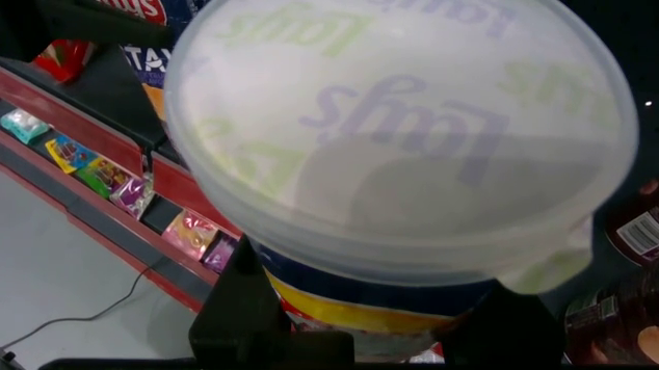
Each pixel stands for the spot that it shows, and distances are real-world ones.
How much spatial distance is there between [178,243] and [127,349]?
616 mm

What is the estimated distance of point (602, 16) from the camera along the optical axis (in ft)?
1.083

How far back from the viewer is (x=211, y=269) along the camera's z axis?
2.319 ft

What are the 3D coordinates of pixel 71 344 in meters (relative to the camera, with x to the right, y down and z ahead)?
(-0.827, 0.511, 1.097)

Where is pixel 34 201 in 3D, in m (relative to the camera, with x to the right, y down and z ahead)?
(-1.131, 0.062, 1.316)

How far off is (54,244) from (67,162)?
60.7cm

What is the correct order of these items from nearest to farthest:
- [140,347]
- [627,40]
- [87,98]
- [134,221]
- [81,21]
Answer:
1. [81,21]
2. [627,40]
3. [87,98]
4. [134,221]
5. [140,347]

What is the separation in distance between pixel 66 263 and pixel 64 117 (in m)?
1.080

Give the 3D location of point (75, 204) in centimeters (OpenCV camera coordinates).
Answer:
(-92.3, 7.0, 124.3)

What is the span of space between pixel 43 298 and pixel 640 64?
1.595m

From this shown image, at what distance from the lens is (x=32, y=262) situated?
47.67 inches

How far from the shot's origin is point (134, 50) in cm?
21.2

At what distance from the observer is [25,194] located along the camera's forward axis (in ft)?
4.360

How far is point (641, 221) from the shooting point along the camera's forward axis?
0.844ft

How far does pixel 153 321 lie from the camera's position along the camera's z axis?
44.08 inches

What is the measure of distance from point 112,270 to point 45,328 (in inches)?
9.98

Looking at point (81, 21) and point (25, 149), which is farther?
point (25, 149)

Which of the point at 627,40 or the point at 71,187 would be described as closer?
the point at 627,40

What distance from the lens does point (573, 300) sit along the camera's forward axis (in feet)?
0.859

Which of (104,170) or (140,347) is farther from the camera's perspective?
(140,347)

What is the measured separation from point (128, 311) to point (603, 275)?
50.54 inches

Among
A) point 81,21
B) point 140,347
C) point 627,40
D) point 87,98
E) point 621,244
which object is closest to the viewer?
point 81,21

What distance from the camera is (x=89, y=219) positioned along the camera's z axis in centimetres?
121.1
